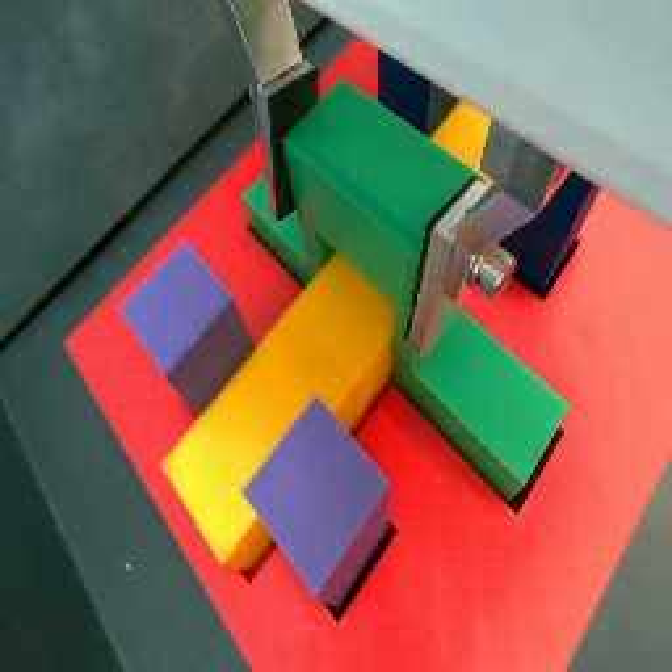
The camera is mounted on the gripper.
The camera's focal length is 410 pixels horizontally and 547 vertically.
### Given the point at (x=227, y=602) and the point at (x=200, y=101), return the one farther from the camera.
The point at (x=200, y=101).

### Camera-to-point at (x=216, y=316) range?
Around 138mm.

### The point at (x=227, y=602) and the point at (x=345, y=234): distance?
Around 113mm.

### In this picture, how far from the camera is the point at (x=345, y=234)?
Around 153mm.

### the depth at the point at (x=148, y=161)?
Around 304mm.

